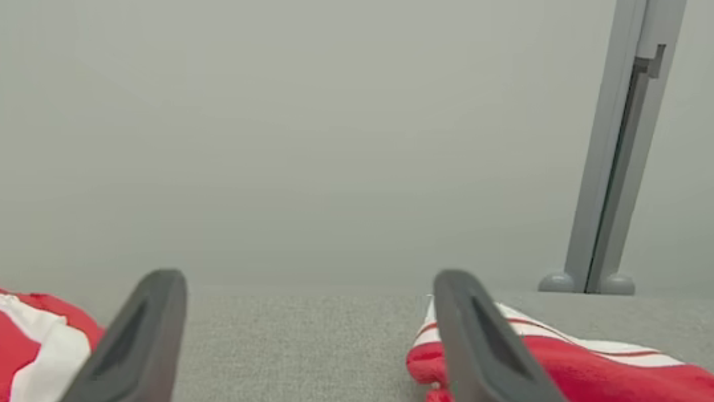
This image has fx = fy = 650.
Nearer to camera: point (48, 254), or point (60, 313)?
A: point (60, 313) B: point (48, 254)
A
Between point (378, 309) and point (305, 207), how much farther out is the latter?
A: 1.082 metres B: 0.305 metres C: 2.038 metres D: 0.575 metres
B
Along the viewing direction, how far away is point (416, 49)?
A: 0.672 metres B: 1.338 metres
A
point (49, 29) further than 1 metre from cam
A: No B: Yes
A
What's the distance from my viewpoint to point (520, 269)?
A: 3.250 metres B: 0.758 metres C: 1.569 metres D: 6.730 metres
B
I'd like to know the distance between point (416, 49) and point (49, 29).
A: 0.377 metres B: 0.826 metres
A
